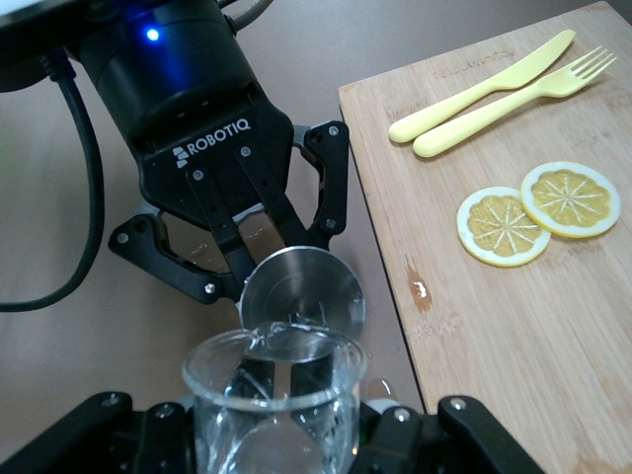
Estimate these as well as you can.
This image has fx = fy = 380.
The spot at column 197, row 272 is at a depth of 0.183 m.
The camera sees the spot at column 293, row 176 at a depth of 0.348 m.
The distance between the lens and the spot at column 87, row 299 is 0.343 m.
